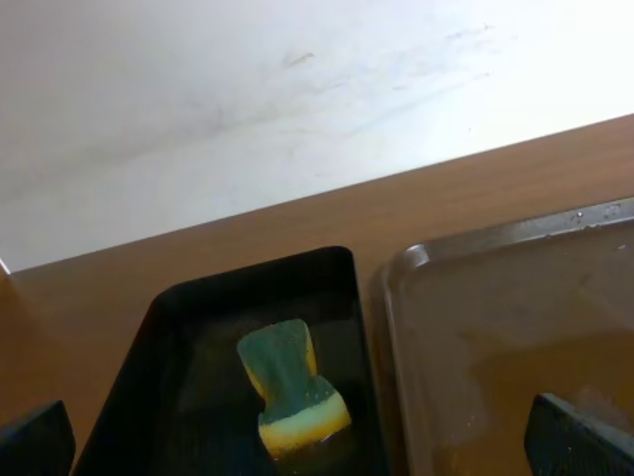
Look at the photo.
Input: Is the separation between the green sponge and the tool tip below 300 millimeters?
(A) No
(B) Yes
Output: (B)
